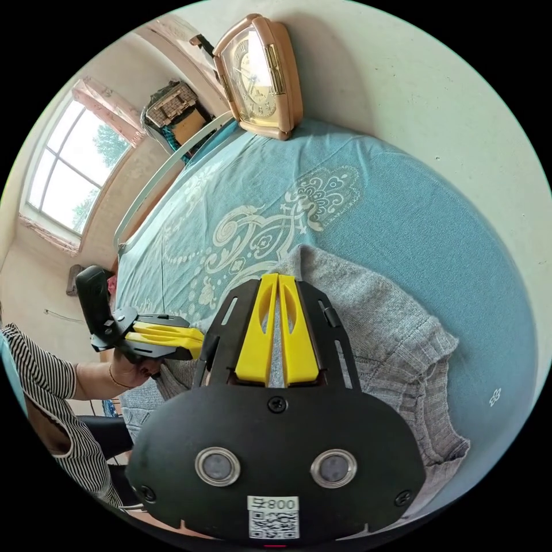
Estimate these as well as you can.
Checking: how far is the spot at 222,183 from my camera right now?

324 millimetres

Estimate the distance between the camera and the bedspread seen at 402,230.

148 millimetres

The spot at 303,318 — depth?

83 millimetres

